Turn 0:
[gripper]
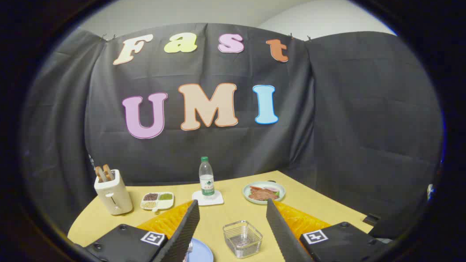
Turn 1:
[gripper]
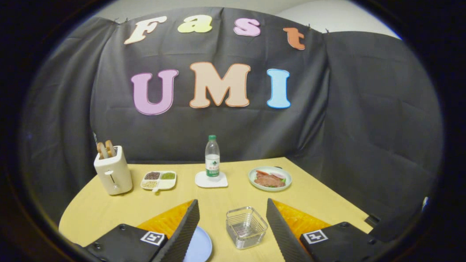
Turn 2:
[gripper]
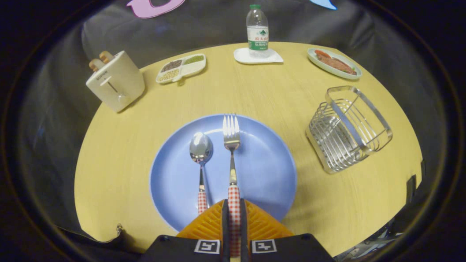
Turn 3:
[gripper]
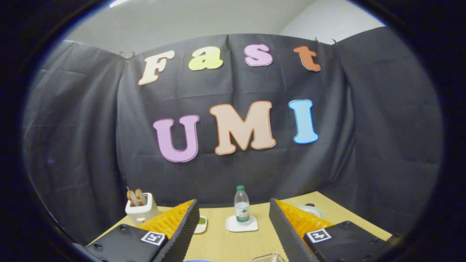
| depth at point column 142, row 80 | 0.82 m |
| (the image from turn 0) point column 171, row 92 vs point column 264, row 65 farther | point column 264, row 65 |
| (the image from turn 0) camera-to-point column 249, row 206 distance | 0.51 m |
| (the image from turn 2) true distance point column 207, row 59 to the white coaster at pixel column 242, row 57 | 0.12 m |
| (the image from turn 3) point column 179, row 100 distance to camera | 0.81 m |
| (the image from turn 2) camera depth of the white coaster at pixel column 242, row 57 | 0.40 m |
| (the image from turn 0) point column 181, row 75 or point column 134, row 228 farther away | point column 181, row 75 |
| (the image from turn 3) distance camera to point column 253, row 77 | 0.81 m |
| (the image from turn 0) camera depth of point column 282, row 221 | 0.08 m |
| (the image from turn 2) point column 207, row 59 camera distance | 0.44 m |
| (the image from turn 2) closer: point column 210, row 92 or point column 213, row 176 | point column 213, row 176 |
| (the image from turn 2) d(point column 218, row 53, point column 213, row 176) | 0.48 m |
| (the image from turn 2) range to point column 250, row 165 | 0.20 m |
